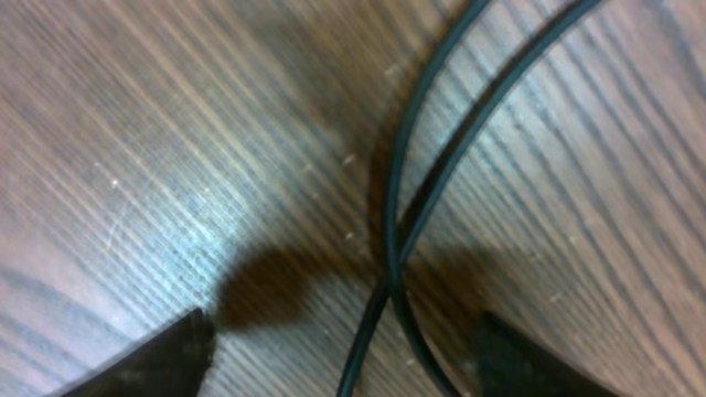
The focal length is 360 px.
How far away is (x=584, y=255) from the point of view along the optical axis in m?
0.09

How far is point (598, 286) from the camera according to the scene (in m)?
0.09

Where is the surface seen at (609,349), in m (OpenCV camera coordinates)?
(0.071, 0.042, 0.097)

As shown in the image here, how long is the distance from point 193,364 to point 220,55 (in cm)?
7.0

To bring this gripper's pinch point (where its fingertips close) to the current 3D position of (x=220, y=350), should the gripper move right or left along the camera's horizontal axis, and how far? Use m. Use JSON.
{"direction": "left", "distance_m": 0.038}

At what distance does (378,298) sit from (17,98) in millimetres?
105

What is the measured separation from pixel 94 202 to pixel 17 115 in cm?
2.8

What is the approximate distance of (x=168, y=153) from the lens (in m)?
0.09

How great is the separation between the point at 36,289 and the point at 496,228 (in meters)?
0.13

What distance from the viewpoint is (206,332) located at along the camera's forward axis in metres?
0.08

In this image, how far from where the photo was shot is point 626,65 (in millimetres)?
79

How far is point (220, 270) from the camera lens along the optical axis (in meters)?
0.10

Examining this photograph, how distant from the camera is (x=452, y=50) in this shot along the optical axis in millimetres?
79

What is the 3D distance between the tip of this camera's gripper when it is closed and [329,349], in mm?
13

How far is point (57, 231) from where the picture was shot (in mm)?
98

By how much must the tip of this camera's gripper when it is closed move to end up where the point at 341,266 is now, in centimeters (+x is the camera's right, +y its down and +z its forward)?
(-0.2, -1.6, 0.1)

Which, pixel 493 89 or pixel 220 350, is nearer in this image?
pixel 493 89

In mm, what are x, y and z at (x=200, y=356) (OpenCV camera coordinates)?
(-34, 36, 81)

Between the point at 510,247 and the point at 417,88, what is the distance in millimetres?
47

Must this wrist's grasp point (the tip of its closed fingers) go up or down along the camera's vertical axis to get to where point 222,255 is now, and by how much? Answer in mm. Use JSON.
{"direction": "up", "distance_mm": 19}

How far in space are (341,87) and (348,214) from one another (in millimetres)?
31

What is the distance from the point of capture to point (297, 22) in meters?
0.08

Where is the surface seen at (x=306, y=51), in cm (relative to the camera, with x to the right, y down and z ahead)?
(-1.0, -3.3, 8.2)

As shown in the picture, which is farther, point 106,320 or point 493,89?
point 106,320
